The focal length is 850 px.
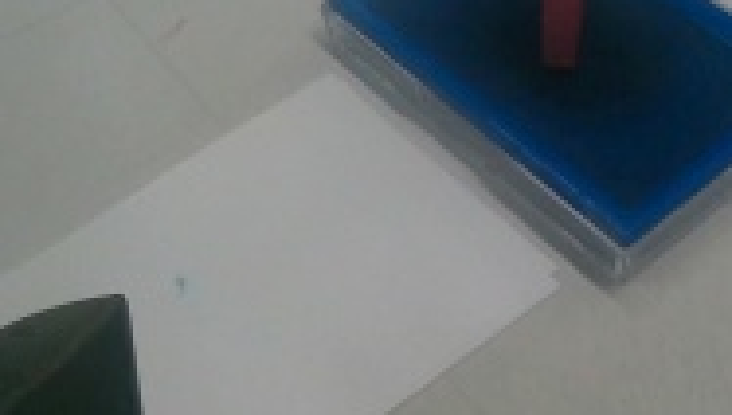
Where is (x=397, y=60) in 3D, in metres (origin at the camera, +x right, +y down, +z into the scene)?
(0.010, -0.044, 0.261)

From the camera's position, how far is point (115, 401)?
0.289ft

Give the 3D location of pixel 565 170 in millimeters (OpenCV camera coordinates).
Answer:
(53, -10, 222)

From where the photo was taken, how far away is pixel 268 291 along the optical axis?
234 mm

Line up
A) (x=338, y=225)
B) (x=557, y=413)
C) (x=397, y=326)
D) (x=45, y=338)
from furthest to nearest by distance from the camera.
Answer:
(x=338, y=225), (x=397, y=326), (x=557, y=413), (x=45, y=338)

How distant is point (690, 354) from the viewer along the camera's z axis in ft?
0.65

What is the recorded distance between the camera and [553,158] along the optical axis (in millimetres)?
225

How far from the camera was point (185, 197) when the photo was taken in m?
0.26

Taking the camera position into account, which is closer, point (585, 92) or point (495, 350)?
point (495, 350)

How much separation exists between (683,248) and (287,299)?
0.11 meters

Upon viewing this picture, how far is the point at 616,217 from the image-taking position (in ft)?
0.69

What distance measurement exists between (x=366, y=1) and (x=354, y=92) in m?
0.03

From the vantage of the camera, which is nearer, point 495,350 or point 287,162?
point 495,350

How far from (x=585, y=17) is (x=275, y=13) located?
11.0 cm

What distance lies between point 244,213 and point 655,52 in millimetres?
128

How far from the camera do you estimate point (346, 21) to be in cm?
27.8

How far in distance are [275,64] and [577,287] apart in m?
0.13

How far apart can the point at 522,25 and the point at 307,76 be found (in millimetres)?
72

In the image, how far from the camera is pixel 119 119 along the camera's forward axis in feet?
0.95

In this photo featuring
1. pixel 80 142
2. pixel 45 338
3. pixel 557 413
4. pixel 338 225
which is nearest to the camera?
pixel 45 338

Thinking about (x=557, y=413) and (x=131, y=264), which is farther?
(x=131, y=264)

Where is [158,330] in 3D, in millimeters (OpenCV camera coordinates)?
(-54, 33, 233)

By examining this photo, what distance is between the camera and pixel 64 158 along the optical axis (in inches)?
11.10
